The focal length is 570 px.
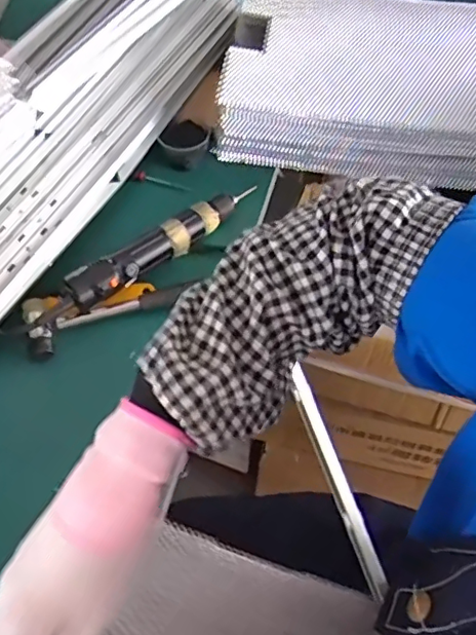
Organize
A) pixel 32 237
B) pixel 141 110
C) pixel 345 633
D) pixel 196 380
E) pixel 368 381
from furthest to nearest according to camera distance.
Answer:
pixel 368 381 > pixel 141 110 > pixel 32 237 > pixel 345 633 > pixel 196 380

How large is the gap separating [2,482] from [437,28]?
72.6cm

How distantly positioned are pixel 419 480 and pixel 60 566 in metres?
0.806

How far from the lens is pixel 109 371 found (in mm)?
639

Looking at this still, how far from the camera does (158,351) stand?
33.3 centimetres

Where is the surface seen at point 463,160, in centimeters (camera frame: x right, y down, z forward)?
(26.6, -18.5, 65.5)

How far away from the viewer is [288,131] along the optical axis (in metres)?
0.665

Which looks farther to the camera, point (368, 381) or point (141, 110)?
point (368, 381)

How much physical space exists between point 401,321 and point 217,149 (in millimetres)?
453

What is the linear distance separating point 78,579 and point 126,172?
47.1 cm

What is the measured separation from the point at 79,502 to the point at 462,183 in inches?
23.68

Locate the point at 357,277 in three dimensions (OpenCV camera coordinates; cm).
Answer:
(7.4, -2.5, 34.9)

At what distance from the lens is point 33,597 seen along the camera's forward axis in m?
0.302

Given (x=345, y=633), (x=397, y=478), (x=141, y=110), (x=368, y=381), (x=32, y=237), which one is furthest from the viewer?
(x=397, y=478)

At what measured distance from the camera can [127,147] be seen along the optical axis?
2.155 ft

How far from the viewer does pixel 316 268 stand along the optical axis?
34.9 cm

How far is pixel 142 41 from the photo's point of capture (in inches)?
29.86

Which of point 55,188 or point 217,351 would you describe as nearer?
point 217,351

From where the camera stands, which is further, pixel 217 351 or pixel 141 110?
pixel 141 110

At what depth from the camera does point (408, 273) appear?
0.333m

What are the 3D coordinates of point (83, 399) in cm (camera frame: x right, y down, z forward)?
(-16.7, 8.8, 63.5)

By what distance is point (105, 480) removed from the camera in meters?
0.312

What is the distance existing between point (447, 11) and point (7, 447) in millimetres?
729
